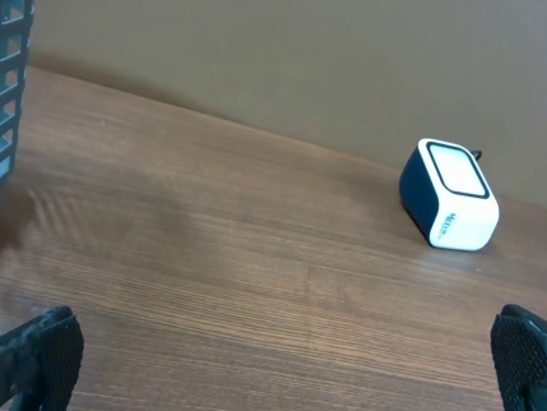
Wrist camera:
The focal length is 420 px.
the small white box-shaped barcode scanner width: 98 mm.
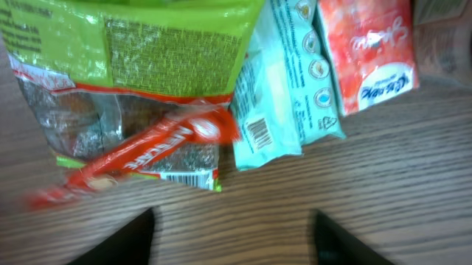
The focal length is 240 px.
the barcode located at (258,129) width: 13 mm.
